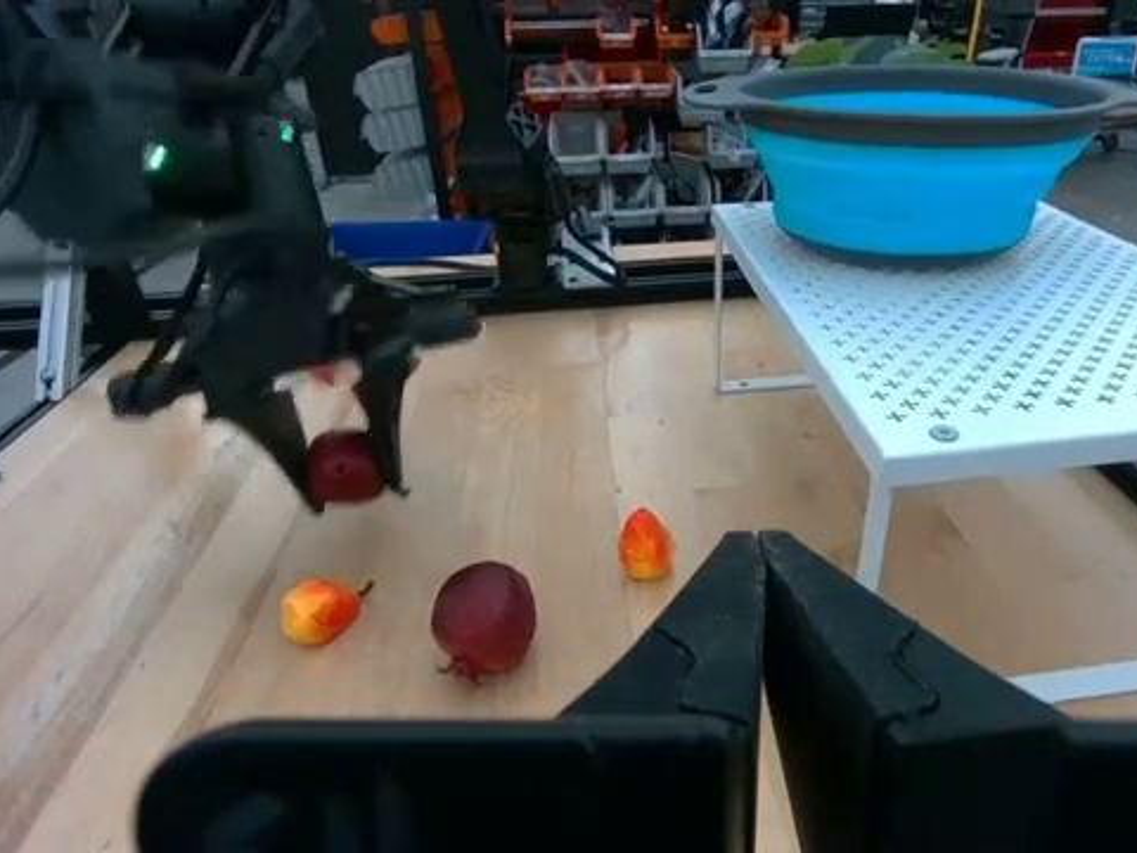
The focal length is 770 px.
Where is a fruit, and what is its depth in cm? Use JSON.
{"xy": [320, 603], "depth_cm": 36.5}
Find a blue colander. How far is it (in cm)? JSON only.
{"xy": [915, 152], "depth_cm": 34.1}
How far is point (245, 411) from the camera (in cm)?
38.2
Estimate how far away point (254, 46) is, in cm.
33.7
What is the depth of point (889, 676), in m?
0.064
